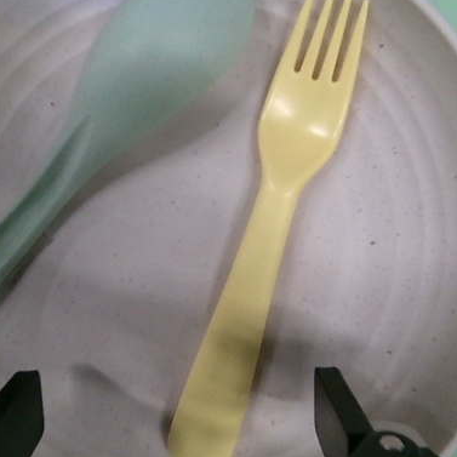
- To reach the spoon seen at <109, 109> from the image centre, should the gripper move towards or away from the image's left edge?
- towards
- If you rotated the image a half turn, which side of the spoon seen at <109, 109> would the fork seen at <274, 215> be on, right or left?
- left
